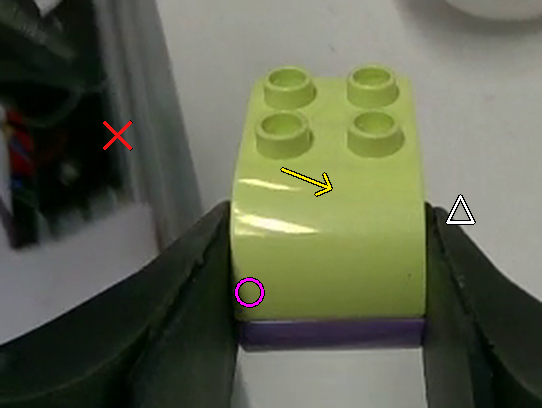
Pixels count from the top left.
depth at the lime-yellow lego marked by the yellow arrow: 13.3 cm.
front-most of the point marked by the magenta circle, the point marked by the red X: The point marked by the magenta circle.
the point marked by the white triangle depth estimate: 43.6 cm.
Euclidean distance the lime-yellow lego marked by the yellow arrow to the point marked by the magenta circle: 2.2 cm.
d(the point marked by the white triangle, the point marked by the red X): 28.2 cm.
